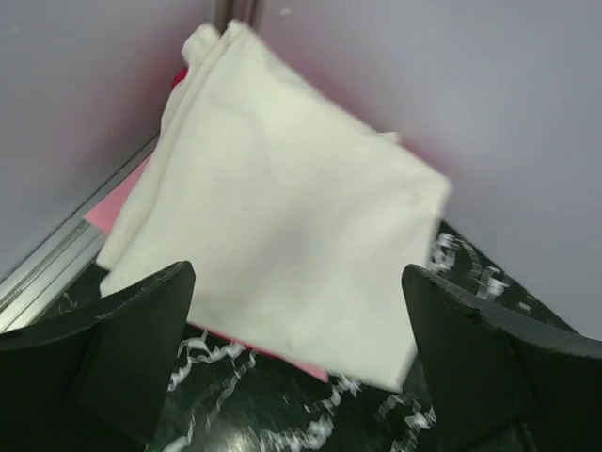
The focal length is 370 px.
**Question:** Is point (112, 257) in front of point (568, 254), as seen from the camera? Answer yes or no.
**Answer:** Yes.

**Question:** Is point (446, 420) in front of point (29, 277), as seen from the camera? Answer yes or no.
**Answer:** Yes.

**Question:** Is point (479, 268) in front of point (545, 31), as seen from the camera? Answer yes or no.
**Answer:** No.

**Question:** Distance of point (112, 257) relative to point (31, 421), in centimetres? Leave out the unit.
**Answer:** 21.2

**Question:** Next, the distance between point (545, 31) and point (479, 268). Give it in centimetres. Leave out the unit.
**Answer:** 27.3

